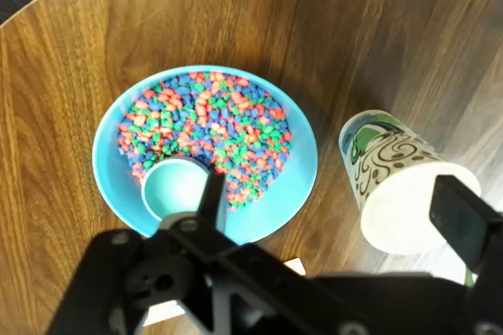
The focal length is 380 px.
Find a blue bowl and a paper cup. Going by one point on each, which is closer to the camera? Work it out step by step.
Blue bowl: pixel (252, 222), depth ≈ 35.7 cm
Paper cup: pixel (393, 162), depth ≈ 27.6 cm
Compare the depths: 27.6 < 35.7
Answer: paper cup
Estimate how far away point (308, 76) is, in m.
0.340
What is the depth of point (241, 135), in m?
0.306
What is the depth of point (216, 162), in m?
0.334
